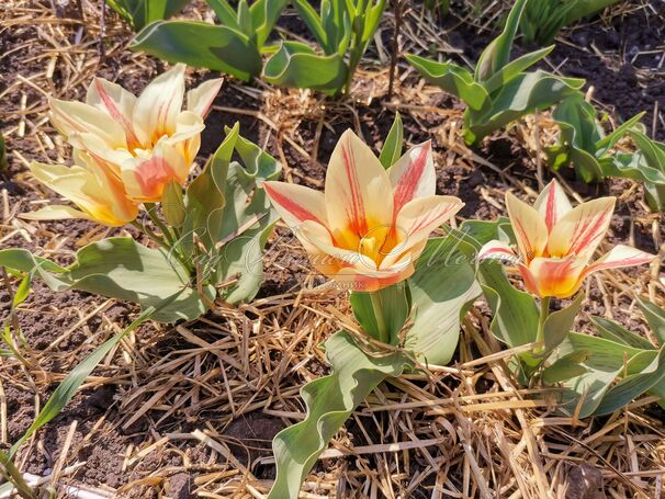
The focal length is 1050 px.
Question: Estimate the camera's range to the flower stem at (380, 317). Measure in inches.
Answer: 23.8 inches.

Question: How far back from the lens is the red stripe on petal at (354, 192)? Measure in inches.
Answer: 21.7 inches.

Question: Of pixel (41, 75) and the tulip petal at (356, 190), which sits deeper in the scene?
Answer: Pixel (41, 75).

Question: What's the distance from my viewpoint to the open tulip bloom at (365, 215)? Measure in inches.
Answer: 21.8 inches.

Question: please estimate depth for the green leaf at (245, 220)
Measure in inches.
Answer: 27.2 inches.

Question: Determine whether pixel (295, 310) or pixel (439, 6) is closer to the camera.
Answer: Pixel (295, 310).

Question: Estimate the true distance between the tulip petal at (356, 190) and the open tulip bloom at (365, 215). Measure in inches.
Answer: 0.6 inches.

